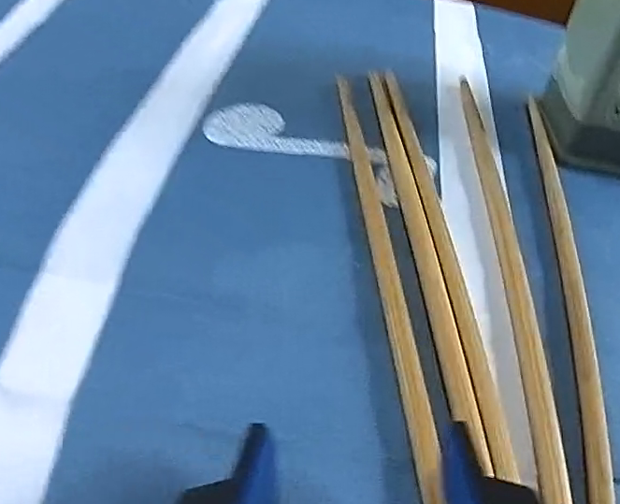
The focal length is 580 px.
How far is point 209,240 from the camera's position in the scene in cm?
18.8

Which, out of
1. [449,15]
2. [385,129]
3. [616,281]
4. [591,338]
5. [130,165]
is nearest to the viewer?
[591,338]

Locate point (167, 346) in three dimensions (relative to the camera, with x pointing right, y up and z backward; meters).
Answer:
(-0.041, -0.026, -0.158)

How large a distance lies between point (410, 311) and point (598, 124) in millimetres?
130

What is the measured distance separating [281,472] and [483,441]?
0.053 metres

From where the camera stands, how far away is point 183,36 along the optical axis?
288 millimetres

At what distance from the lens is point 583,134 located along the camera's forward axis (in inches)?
9.00

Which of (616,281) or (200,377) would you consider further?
(616,281)

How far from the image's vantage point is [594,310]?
0.593 ft

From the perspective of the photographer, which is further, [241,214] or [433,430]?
[241,214]

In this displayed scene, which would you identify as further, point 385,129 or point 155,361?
point 385,129

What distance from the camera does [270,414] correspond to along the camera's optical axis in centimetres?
14.6

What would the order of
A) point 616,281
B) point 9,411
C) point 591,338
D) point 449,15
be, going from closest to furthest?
point 9,411, point 591,338, point 616,281, point 449,15

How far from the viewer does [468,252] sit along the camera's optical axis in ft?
0.640

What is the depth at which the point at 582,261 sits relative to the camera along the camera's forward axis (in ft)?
0.646

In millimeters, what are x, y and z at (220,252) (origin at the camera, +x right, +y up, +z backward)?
(-29, 0, -185)

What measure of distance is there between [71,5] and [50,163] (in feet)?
0.548

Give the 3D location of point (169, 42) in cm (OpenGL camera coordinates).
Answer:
(-7.5, 11.1, -28.3)

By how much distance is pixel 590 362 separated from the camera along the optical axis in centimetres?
15.9

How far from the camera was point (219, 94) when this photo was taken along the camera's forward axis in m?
0.250

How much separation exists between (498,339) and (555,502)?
5.5cm

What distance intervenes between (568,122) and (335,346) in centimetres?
15.5

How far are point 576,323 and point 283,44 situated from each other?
0.669ft
